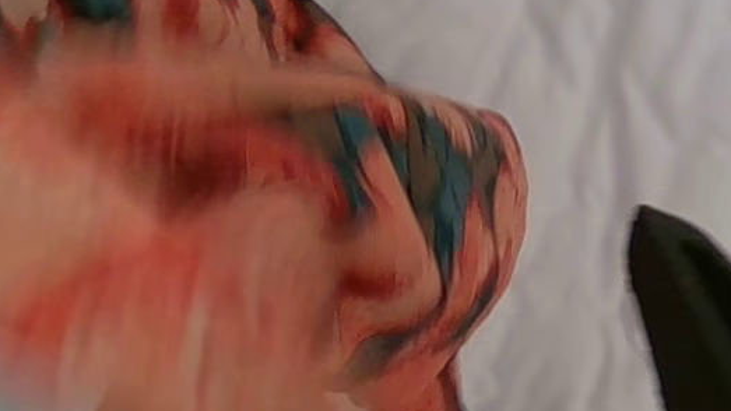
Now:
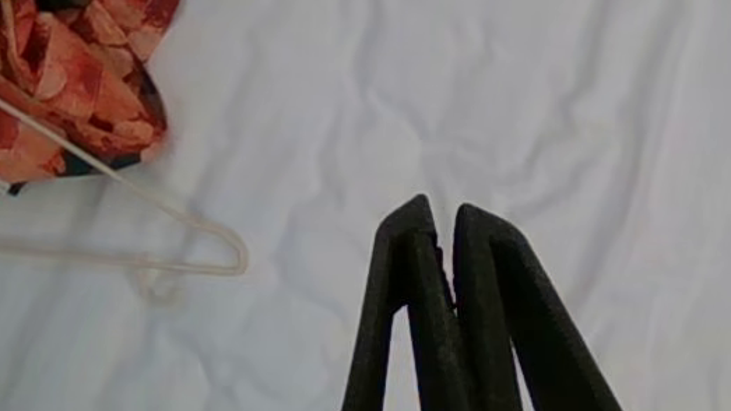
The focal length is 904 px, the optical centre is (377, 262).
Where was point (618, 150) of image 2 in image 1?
out of view
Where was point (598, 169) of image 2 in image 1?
out of view
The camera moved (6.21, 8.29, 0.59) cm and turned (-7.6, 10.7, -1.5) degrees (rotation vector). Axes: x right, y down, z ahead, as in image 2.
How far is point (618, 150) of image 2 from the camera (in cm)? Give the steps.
Match in image 1: out of view, so can't triangulate
Depth by eye ≈ 58.1 cm
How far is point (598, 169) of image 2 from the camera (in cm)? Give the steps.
Match in image 1: out of view, so can't triangulate
Depth by eye ≈ 58.2 cm
